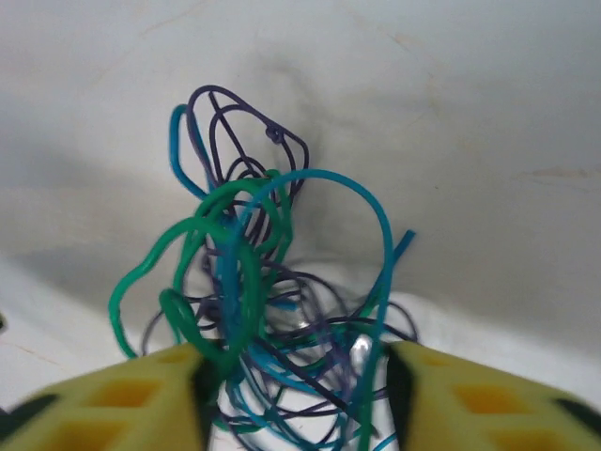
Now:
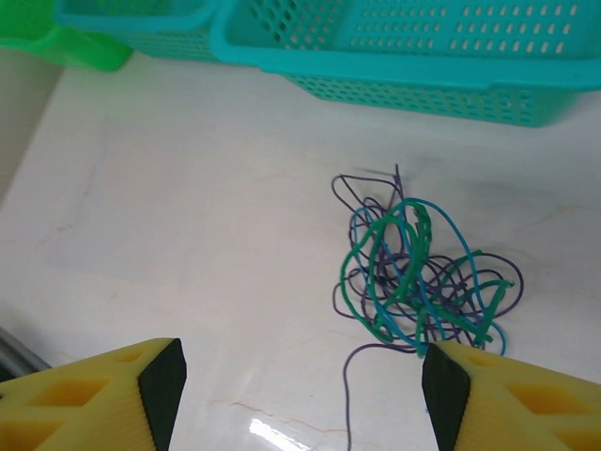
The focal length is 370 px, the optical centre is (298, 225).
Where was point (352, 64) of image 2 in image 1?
out of view
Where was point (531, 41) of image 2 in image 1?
out of view
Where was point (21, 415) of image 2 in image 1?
on the gripper
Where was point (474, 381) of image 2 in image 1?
on the gripper
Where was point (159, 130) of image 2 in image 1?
out of view
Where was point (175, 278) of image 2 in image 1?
[52, 230]
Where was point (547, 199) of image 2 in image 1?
out of view
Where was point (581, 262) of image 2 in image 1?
out of view
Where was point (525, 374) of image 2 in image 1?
on the gripper
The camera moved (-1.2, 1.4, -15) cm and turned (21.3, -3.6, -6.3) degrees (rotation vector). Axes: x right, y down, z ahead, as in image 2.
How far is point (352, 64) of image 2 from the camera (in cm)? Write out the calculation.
In image 1: out of view, so can't triangulate
Estimated depth ≈ 20.1 cm
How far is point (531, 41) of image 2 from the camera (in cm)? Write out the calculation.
In image 1: out of view, so can't triangulate
Estimated depth ≈ 26.1 cm
